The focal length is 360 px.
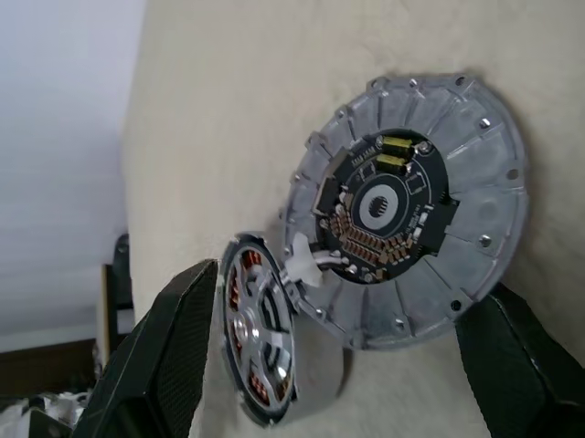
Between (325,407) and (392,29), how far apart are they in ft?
0.49

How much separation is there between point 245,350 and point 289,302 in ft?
0.17

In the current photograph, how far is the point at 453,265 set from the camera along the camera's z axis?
0.09 metres

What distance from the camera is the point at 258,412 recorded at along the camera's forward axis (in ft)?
0.51

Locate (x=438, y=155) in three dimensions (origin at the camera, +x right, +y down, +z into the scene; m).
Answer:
(0.041, -0.018, 0.097)

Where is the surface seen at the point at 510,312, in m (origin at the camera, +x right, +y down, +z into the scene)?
(0.047, 0.019, 0.075)

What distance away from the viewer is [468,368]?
0.08 meters

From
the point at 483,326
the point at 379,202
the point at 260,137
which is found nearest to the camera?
the point at 483,326

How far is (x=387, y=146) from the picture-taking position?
4.41 inches

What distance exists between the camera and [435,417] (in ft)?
0.35

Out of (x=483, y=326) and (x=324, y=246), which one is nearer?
(x=483, y=326)

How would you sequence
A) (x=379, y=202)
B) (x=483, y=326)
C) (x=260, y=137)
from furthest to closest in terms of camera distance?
(x=260, y=137) → (x=379, y=202) → (x=483, y=326)

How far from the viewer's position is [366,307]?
10.5cm

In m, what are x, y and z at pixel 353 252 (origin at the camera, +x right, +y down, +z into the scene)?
(0.021, 0.010, 0.116)

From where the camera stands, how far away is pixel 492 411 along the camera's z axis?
0.246ft

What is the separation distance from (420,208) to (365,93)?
1.80 inches

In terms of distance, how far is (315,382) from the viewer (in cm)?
13.5

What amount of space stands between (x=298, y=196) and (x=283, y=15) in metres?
0.13

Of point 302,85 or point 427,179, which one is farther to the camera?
point 302,85

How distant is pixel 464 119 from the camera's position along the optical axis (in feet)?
0.30

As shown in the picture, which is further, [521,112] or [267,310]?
[267,310]

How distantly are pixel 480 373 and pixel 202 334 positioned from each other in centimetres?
6.4

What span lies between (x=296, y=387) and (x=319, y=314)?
3.6cm
